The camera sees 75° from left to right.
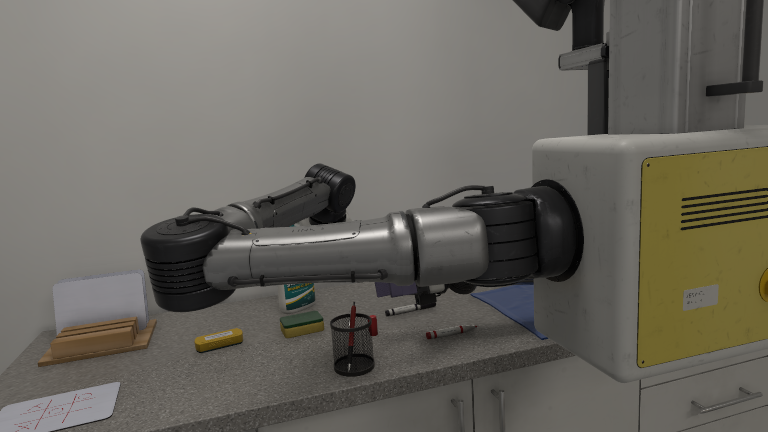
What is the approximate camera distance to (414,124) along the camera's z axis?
1.538 m

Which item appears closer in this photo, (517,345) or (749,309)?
(749,309)

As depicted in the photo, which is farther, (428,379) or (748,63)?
(428,379)

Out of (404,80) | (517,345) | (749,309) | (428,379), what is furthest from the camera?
(404,80)

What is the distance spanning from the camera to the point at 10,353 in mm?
1296

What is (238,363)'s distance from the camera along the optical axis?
3.434 ft

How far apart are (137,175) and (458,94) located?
3.151 feet

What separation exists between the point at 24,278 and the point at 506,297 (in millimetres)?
1250

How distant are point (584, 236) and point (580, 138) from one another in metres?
0.118

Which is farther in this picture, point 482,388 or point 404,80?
point 404,80

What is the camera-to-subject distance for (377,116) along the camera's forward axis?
4.919 feet

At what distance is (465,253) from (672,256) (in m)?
0.222

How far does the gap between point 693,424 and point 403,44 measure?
1.288 metres

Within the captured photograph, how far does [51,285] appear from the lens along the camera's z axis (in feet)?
4.271

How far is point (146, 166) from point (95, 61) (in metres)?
0.284

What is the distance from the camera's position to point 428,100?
154.0 centimetres

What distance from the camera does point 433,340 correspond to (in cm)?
109.8

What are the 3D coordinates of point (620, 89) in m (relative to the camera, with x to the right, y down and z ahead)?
(0.299, -0.160, 0.632)

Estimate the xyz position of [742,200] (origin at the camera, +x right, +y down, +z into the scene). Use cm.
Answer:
(40.1, -1.7, 55.9)

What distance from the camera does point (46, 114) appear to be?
4.081 ft

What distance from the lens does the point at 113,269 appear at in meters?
1.341

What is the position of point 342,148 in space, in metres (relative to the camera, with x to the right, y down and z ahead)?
(-0.123, -0.200, 1.481)

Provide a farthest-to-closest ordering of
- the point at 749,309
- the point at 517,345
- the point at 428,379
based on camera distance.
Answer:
the point at 517,345, the point at 428,379, the point at 749,309
